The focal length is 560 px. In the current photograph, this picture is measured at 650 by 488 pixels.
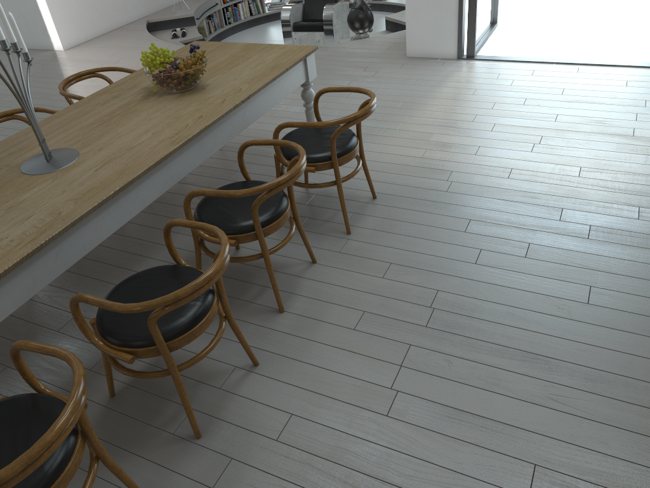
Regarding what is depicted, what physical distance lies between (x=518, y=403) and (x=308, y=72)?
95.1 inches

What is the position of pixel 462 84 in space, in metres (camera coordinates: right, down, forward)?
(1.22, -1.26, 4.97)

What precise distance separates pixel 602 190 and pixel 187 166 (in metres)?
2.42

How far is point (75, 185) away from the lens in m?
2.41

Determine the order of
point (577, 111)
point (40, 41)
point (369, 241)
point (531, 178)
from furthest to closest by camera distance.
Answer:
point (40, 41) → point (577, 111) → point (531, 178) → point (369, 241)

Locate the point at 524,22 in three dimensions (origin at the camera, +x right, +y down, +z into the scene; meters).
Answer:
(2.23, -2.28, 6.28)

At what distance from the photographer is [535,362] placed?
2.37 m

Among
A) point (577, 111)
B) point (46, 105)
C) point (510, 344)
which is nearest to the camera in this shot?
point (510, 344)

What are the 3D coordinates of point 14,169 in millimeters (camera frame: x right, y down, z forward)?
(-1443, -268, 2614)

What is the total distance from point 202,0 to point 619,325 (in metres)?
8.41

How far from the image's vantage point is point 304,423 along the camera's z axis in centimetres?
225

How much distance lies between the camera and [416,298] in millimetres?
2770

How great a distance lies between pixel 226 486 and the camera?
2.06 meters

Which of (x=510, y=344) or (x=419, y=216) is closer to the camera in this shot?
(x=510, y=344)

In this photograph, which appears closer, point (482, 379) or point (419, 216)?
point (482, 379)

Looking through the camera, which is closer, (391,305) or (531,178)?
(391,305)

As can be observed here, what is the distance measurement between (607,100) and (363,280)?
2799mm

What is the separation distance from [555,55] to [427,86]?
4.45 feet

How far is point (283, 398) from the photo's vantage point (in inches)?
92.9

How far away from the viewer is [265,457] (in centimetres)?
214

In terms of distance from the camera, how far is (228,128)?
3.04m

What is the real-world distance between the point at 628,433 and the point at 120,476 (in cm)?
182

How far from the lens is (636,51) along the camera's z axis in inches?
205
